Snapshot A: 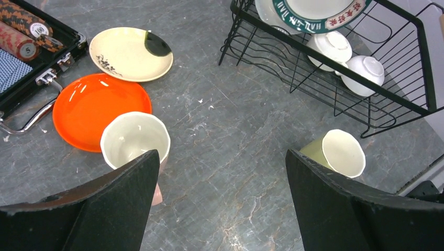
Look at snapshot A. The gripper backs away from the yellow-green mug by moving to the left.
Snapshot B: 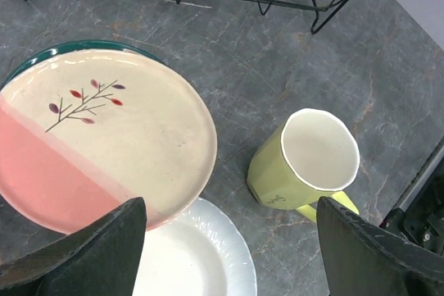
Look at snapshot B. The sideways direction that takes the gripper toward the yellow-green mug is right.
